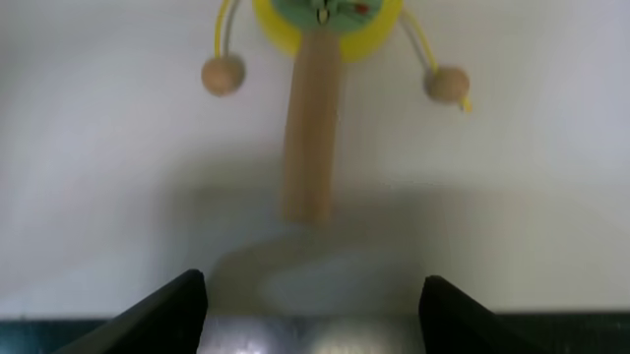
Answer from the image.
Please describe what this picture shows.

The picture shows what appears to be a small rattle drum with a wooden handle, a yellow rim and two wooden beads on yellow cords, lying on a pale surface with two dark gripper fingers at the bottom edge.

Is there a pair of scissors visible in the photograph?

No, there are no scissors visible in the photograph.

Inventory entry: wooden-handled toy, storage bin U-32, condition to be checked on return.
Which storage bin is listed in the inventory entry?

Storage bin U-32.

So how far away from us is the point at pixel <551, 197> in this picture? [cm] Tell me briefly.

Roughly 10.5 centimeters from the viewpoint.

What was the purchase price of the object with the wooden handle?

The photo cannot show its price.

